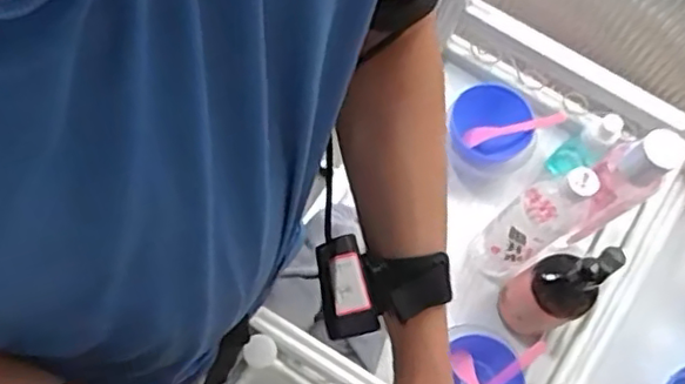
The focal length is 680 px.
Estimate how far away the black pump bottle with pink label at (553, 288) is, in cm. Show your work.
Opposite edges: (501, 319), (625, 256)
True size ≈ 14.7 cm
Size in pixels = sqrt((625 - 501)^2 + (319 - 256)^2) = 139 px
Depth = focal length * true size / size in pixels = 680 * 14.7 / 139 = 71.9 cm
